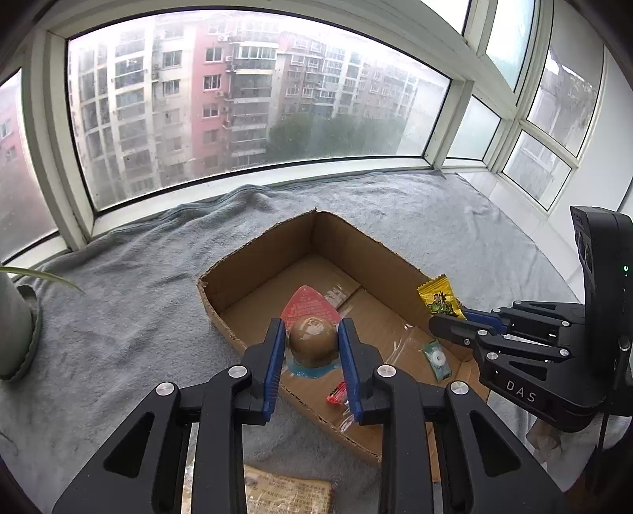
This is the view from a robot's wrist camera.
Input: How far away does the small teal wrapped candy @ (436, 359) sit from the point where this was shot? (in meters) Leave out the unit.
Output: 0.223
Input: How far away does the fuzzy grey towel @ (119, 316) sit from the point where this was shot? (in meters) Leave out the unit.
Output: 0.200
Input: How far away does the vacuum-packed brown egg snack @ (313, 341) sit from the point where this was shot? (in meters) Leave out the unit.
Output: 0.108
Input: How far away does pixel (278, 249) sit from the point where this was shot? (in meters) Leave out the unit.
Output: 0.258
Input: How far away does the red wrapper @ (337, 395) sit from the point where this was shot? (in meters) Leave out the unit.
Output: 0.186
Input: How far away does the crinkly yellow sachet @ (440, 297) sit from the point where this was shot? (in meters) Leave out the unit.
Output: 0.168
